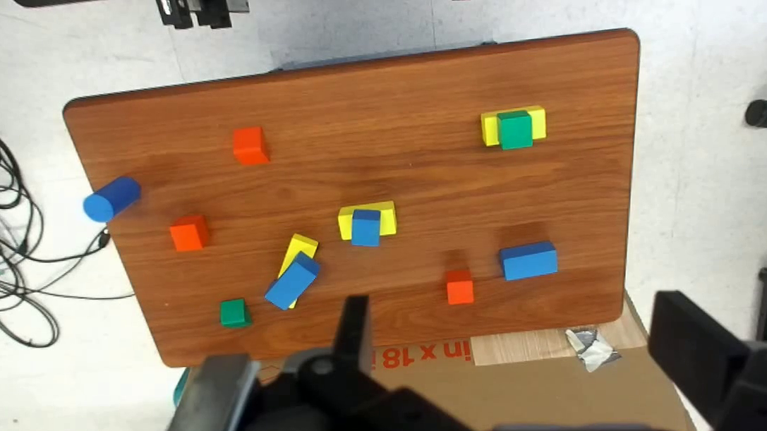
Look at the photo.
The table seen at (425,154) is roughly 33.9 centimetres across.
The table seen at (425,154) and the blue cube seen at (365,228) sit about 10.7 centimetres from each other.
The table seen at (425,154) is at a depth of 55.5 centimetres.
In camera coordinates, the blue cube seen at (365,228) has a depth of 52.0 centimetres.
